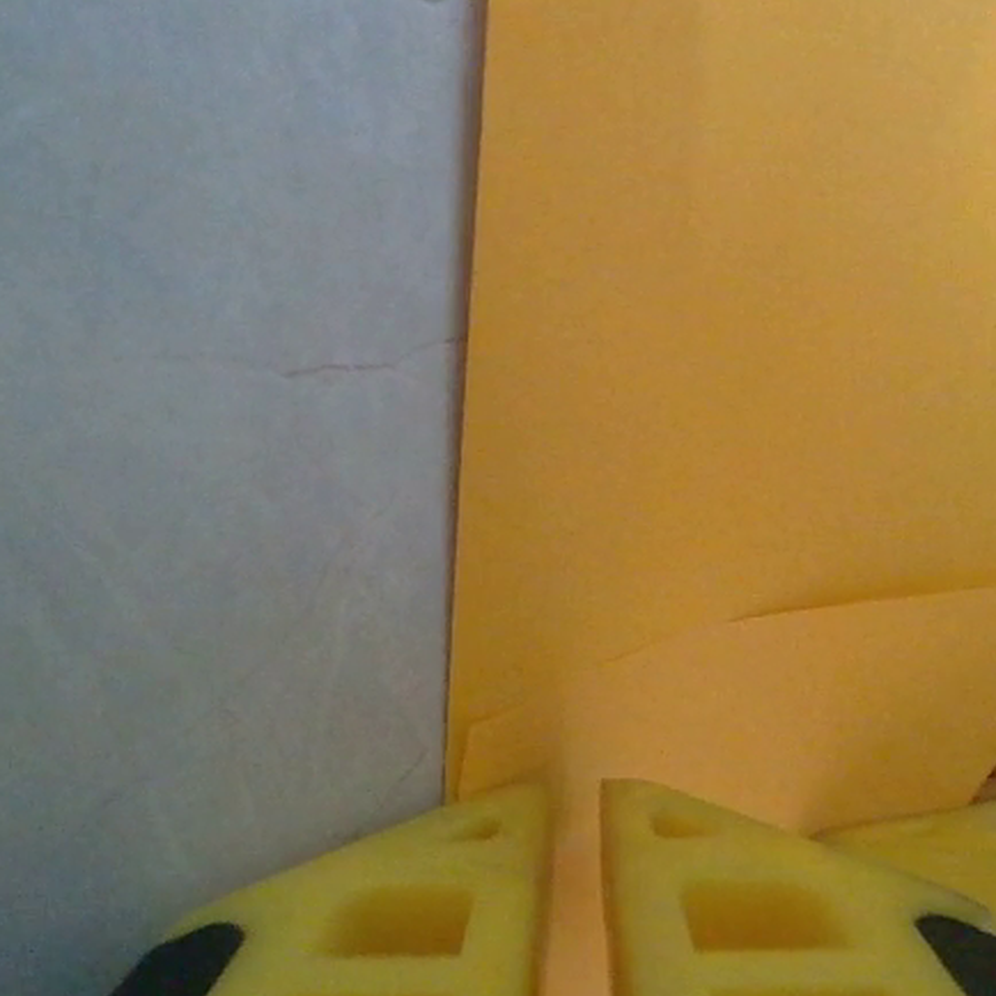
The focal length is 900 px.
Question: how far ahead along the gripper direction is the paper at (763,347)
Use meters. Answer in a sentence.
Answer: The approach-axis offset between the TCP and the paper at (763,347) is 0.028 m.

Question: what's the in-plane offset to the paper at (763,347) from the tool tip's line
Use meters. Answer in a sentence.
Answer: Getting the TCP in line with the paper at (763,347) takes 0.021 m to the right and 0.042 m up.

